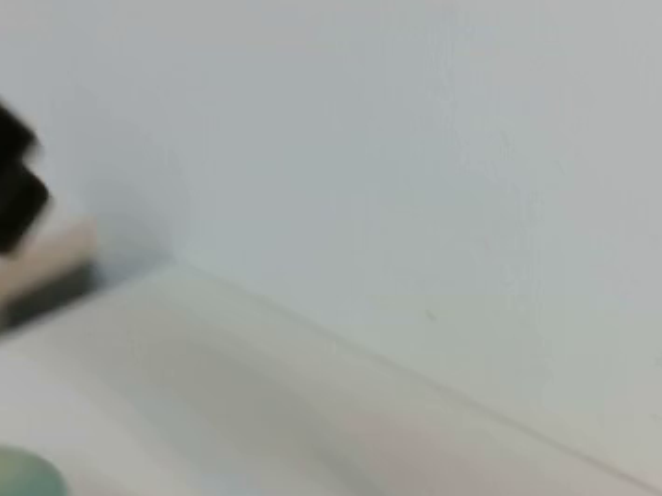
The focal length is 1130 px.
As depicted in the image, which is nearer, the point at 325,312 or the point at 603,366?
the point at 603,366

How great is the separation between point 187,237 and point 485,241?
0.795 feet

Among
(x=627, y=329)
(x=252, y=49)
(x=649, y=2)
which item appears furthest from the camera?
(x=252, y=49)

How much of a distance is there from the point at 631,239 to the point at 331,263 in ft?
0.671

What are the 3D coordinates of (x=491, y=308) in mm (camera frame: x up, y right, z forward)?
(-34, 90, 630)

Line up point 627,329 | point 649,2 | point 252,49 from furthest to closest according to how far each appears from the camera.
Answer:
1. point 252,49
2. point 627,329
3. point 649,2

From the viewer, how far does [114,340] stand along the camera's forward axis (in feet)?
2.237

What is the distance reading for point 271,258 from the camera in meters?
0.729

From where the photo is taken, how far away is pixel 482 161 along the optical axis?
59.4 centimetres

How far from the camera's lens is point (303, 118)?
0.661 metres

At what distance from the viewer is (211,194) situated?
0.740 meters

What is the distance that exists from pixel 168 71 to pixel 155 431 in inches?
9.18

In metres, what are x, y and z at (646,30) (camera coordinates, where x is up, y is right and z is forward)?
(0.095, 0.139, 0.507)

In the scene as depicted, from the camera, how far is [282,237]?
715 mm

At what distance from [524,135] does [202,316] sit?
0.803 feet

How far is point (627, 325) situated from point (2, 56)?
0.478 meters

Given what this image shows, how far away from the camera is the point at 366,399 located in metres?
0.642

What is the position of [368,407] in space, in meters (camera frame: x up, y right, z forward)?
(-0.091, 0.021, 0.637)

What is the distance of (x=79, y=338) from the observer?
0.681 m

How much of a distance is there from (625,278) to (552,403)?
0.100m

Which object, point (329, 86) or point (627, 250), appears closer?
point (627, 250)

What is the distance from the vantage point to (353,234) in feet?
2.212

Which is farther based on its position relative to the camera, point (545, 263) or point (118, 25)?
point (118, 25)
